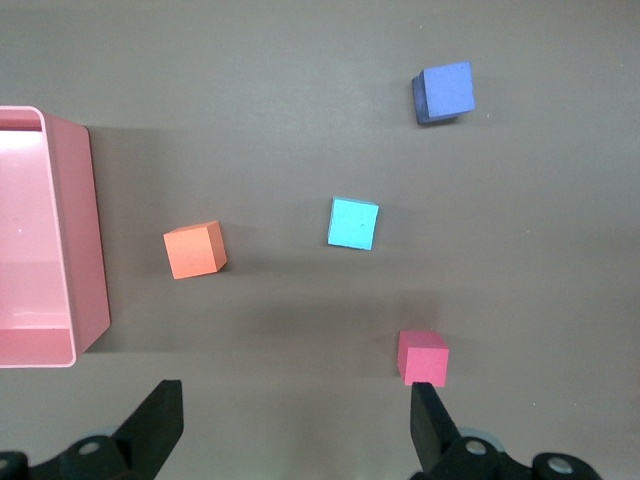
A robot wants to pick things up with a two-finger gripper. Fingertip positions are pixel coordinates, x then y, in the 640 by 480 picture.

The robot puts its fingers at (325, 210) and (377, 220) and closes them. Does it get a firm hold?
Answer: Yes

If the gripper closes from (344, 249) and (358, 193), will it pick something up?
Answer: Yes

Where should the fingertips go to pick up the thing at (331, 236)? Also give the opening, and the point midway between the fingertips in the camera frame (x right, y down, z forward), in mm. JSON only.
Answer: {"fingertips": [[322, 217], [378, 225]], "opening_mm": 79, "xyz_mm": [38, -31, 536]}

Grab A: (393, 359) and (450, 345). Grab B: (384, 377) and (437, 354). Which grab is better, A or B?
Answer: A

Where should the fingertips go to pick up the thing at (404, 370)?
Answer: [[396, 373], [446, 338]]

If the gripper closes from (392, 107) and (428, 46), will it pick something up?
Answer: No

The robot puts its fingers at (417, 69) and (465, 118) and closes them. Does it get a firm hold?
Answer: Yes

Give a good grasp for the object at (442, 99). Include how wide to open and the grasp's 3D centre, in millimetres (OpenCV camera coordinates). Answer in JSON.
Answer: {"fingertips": [[427, 63], [454, 125]], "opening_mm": 86, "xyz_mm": [155, -195, 504]}

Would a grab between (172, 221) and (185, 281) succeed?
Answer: Yes

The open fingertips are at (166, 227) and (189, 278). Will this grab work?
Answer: Yes

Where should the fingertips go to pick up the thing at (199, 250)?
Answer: [[189, 278], [205, 218]]

